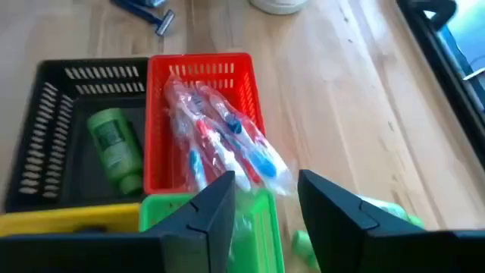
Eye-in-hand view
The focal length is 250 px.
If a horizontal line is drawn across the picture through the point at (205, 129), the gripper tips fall below it.
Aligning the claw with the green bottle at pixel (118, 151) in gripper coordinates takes 14.3cm to the left and 4.7cm down.
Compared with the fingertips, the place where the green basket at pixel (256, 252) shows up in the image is lower.
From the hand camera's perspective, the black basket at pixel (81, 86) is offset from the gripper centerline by 1.1cm up.
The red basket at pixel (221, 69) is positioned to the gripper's left.
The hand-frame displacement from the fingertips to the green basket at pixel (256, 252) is 0.2cm to the left, 14.2cm down and 9.5cm forward.
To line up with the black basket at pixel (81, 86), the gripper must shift left.
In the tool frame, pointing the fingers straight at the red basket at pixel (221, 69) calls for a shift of 4.2cm to the left and 2.8cm up.
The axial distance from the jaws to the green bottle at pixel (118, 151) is 13.3cm.
